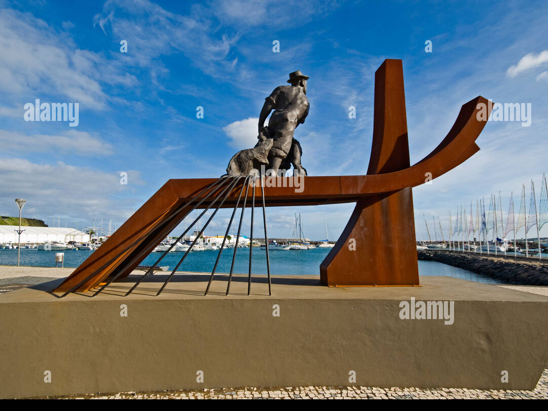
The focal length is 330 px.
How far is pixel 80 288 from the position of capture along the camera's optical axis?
5.94 metres

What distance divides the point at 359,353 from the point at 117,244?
4553 mm

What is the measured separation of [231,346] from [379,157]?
4579 millimetres

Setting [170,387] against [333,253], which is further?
[333,253]

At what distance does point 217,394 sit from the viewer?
4.94 meters

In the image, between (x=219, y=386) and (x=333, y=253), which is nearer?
(x=219, y=386)

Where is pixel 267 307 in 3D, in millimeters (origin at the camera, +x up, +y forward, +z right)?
(-1556, 5147, -100)

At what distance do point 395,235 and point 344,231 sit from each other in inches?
39.2

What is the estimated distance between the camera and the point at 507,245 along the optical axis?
214 ft

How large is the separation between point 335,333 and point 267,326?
1061 mm

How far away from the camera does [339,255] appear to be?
21.3 feet

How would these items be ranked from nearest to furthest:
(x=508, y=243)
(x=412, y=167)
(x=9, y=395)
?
1. (x=9, y=395)
2. (x=412, y=167)
3. (x=508, y=243)

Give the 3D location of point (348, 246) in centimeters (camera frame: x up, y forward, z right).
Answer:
(-79, 646, 143)

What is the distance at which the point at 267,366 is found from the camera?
16.9ft

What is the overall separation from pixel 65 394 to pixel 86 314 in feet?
3.99

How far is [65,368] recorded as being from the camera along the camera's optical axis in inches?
199

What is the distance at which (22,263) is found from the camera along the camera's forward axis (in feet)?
126

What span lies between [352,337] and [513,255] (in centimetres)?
4917

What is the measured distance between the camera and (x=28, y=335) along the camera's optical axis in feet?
16.5

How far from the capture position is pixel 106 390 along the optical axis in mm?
5103

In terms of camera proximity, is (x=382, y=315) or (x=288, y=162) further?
(x=288, y=162)

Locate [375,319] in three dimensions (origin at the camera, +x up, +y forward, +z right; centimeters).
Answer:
(-175, 515, 156)

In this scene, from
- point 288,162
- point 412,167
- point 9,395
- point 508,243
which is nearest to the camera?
point 9,395
